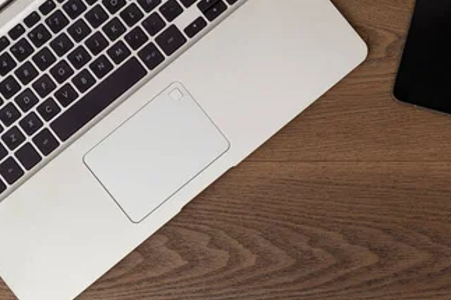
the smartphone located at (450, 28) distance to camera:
40.2 in
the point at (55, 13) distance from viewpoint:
39.7 in
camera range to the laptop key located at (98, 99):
39.6 in
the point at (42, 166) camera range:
39.5 in
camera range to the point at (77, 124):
39.6 in
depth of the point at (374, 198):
40.3 in
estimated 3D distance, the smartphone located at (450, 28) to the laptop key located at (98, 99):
12.2 in
